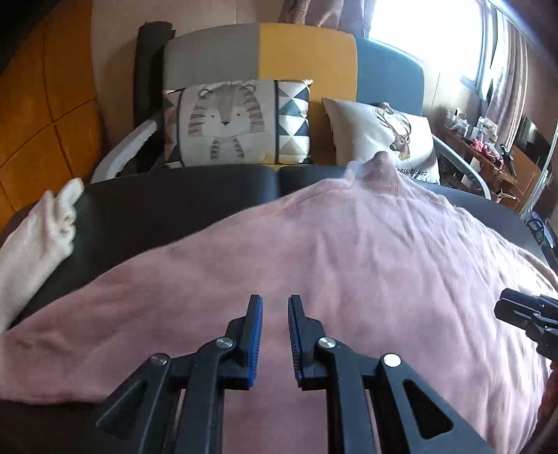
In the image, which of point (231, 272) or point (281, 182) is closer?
point (231, 272)

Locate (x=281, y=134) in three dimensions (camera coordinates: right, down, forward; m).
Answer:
(0.022, -0.345, 0.623)

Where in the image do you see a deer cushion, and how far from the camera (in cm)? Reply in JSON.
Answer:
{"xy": [383, 136], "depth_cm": 60.4}

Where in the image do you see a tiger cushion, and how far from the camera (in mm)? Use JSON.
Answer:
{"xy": [236, 122], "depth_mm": 595}

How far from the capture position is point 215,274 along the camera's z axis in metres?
0.20

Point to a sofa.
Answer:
(306, 56)

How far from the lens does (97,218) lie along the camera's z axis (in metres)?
0.26

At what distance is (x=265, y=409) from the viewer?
0.12m

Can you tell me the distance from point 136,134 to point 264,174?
528mm

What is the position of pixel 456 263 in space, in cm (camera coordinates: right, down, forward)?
(24.9, 2.9, 21.2)

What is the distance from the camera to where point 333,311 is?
17.7cm

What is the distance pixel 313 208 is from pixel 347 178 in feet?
0.31

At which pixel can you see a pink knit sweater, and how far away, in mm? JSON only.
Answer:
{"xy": [349, 265], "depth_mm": 207}

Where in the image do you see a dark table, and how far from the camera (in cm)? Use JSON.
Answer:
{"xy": [166, 205], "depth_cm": 28.0}

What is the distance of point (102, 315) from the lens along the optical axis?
15.6 cm

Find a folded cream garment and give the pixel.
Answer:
(35, 241)

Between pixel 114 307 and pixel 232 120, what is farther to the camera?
pixel 232 120

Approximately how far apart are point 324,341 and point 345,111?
2.474 ft

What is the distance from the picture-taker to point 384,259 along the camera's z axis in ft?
0.70

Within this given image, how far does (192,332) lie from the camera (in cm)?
15.9

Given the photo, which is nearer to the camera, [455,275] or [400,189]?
[455,275]

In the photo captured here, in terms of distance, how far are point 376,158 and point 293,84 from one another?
0.47 metres

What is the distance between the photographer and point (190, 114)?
57.0cm
